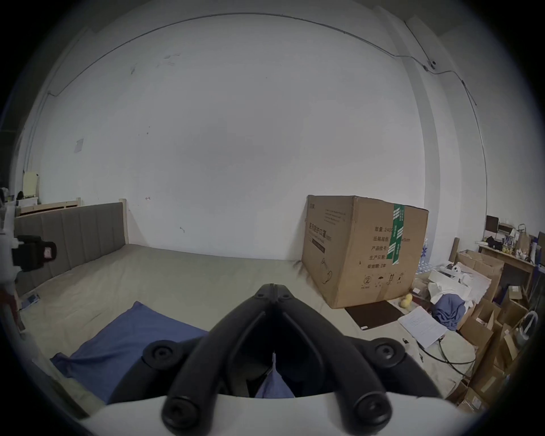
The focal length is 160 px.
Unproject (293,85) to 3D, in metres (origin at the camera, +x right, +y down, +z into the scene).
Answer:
(0.168, -1.073, 1.015)

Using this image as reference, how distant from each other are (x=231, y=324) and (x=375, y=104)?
71.77 inches

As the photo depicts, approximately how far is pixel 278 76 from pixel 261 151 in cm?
71.3

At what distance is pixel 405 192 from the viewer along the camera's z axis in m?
1.230

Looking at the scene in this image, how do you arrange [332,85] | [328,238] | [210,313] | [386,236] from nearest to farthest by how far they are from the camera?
[210,313] < [386,236] < [328,238] < [332,85]

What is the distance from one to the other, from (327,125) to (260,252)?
1.119 metres

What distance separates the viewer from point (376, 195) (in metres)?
1.208

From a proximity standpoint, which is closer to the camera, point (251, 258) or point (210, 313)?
point (210, 313)

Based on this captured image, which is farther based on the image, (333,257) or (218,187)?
(218,187)

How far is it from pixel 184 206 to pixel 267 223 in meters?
0.636

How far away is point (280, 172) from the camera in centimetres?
111.8

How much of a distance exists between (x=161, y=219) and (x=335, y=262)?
4.050 feet

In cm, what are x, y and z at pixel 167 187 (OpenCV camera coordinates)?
(-79.8, -23.7, 104.9)

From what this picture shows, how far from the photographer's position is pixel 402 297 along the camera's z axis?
2.111 ft

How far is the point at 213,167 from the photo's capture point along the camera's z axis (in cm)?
107.0

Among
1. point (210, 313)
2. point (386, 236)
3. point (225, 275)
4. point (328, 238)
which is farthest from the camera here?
point (225, 275)

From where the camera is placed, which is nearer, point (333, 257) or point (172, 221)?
point (333, 257)

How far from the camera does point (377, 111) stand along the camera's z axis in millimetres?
1088

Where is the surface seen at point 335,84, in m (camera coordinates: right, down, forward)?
(0.556, -1.174, 1.027)

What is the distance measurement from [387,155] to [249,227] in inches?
53.97

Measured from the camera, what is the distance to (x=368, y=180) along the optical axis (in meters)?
1.179

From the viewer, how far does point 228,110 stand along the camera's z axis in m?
1.012

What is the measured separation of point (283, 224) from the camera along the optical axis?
3.853ft
